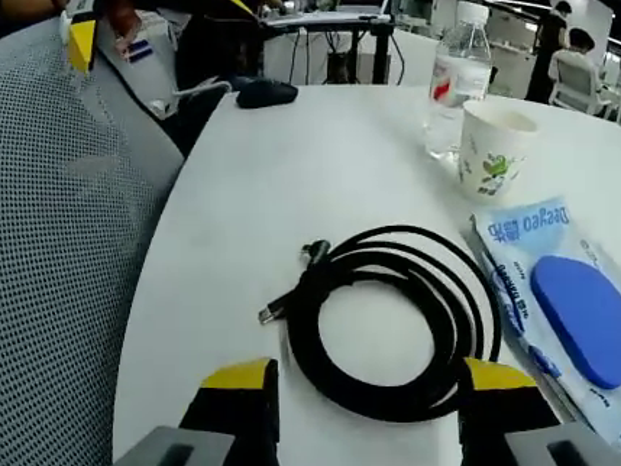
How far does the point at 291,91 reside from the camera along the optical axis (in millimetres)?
456

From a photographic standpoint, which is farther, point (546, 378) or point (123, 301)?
point (123, 301)

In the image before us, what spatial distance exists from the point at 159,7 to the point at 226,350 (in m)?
0.316

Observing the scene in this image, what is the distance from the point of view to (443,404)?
119 millimetres

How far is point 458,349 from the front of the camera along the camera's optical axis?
141 mm

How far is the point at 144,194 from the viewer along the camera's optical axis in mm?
266

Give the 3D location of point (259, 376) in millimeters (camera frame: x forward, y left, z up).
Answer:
(98, 19, -50)

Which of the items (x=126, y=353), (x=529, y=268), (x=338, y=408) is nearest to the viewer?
(x=338, y=408)

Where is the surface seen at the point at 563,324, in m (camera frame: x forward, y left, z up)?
(0.133, -0.151, -0.059)

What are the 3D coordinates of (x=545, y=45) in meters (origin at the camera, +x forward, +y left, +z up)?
(2.219, -2.538, 2.198)

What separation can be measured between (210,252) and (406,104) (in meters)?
0.402

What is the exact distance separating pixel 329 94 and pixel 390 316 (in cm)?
43.7

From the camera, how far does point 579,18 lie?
8.519ft

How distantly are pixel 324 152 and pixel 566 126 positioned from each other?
0.561m

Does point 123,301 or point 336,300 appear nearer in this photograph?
point 336,300

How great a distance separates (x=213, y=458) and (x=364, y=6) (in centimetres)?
80.8

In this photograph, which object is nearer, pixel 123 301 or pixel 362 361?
pixel 362 361

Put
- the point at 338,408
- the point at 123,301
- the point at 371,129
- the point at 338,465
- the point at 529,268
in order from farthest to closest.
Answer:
the point at 371,129 → the point at 123,301 → the point at 529,268 → the point at 338,408 → the point at 338,465

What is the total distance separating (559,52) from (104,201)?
3.415 metres

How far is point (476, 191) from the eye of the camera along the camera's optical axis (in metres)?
0.240

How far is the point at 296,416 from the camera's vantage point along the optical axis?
127 mm

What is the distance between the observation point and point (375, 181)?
277 millimetres

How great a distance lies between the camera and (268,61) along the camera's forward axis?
159.1cm
